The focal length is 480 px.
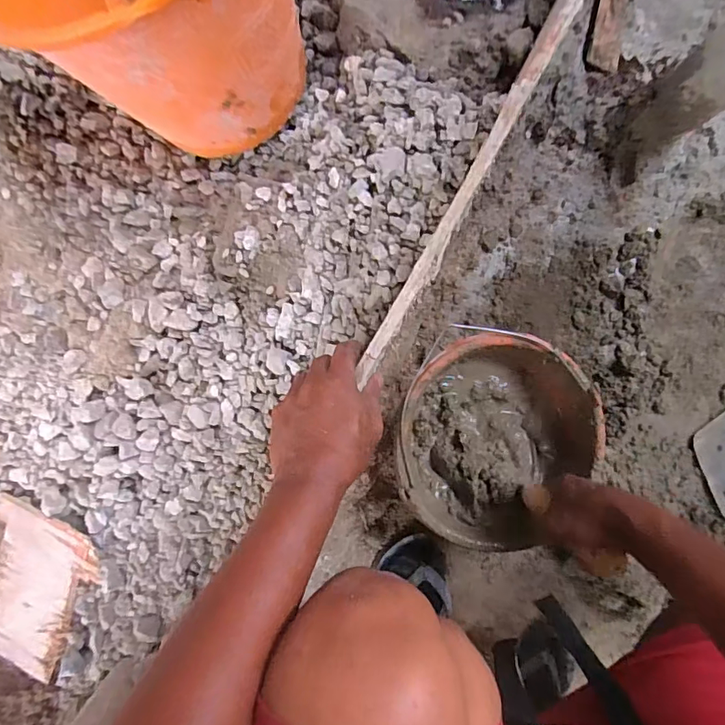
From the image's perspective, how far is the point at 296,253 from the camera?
1.765 feet

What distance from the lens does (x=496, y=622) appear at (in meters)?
0.724

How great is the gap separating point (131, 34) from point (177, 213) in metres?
0.231

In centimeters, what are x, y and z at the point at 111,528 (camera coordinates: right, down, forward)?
(-33.9, 23.3, 67.8)

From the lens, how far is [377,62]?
1.931ft

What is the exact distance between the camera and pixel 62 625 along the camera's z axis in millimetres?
702

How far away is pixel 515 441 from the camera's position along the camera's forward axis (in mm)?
583

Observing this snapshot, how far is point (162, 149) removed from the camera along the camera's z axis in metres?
0.702

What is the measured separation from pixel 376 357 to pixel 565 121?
533mm

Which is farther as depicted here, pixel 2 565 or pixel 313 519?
pixel 2 565

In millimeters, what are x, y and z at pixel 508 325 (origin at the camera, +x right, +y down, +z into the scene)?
(223, -53, 699)

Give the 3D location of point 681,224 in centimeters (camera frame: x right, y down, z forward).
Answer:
(50.6, -21.5, 71.8)

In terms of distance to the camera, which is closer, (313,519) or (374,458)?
(313,519)

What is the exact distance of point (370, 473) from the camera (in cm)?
64.7

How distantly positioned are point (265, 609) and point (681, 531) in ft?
1.043

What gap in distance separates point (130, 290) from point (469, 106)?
46.1cm

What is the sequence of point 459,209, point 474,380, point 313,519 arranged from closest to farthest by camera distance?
1. point 313,519
2. point 459,209
3. point 474,380

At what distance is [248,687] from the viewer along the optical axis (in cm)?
26.0

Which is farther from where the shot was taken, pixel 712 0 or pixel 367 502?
pixel 712 0

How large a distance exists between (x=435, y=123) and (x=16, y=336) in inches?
23.10

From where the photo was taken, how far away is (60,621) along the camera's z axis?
703 millimetres

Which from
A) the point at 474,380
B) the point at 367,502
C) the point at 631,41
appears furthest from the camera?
the point at 631,41

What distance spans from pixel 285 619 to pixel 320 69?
0.672 metres
